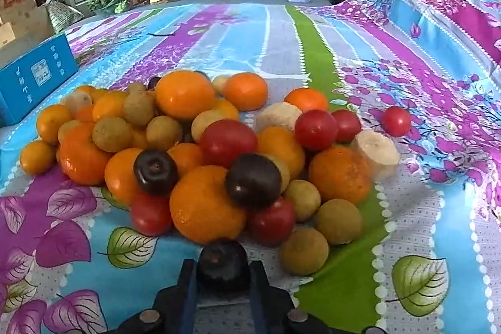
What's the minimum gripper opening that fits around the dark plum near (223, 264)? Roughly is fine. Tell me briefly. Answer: Approximately 2 centimetres.
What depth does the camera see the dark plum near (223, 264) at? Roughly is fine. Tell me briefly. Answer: Approximately 11 centimetres.
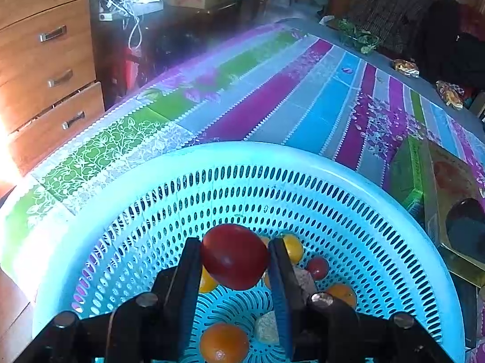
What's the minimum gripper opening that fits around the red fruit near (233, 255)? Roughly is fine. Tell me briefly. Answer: Approximately 3 centimetres.
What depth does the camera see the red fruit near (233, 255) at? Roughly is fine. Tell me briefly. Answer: Approximately 11 centimetres.
